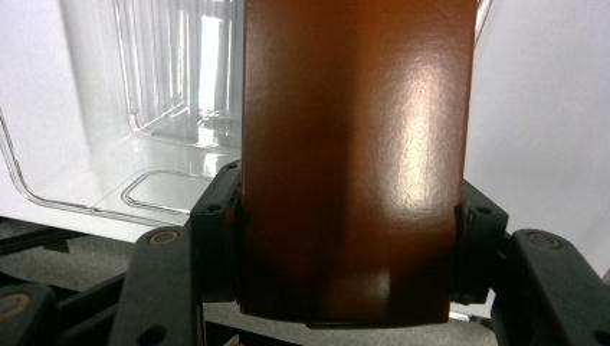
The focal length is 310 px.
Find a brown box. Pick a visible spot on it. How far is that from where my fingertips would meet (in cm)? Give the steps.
Where the fingertips would meet: pixel (333, 191), depth: about 11.2 cm
Brown box: pixel (356, 152), depth: about 7.5 cm
Forward = object depth - fingertip depth = 7.5 - 11.2 = -3.7 cm
Right of the fingertips: about 0.2 cm
Down from the fingertips: about -1.2 cm
Straight-line distance = sqrt(forward^2 + right^2 + down^2) = sqrt((-3.7)^2 + 0.2^2 + (-1.2)^2) = 3.9 cm
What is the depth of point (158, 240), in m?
0.071
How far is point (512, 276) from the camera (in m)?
0.067
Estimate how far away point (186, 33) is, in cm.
16.7
